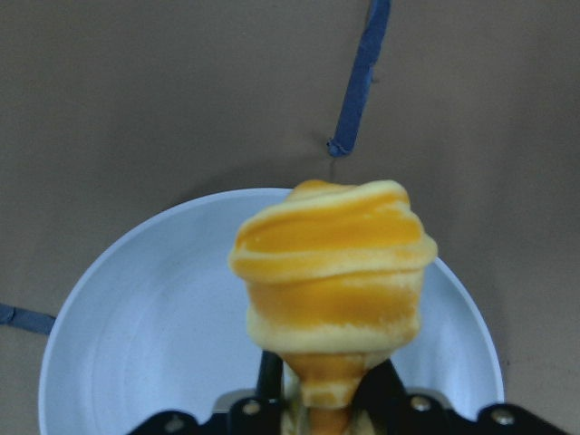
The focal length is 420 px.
Estimate the distance from the camera to pixel (84, 102). (in centimeters) Leave out the unit.
19.6
dist pixel (148, 212) to pixel (94, 323), in centimeters? Leave out the unit.
5.5
Could you estimate how far pixel (94, 323) is from the camera, in centimeters? Leave out the unit.
18.8
So how far away from us is pixel (409, 162) in this picture, in centimeters? Leave out the unit.
19.3
Compared with pixel (410, 277), is pixel (180, 287) closer to the camera?
No.
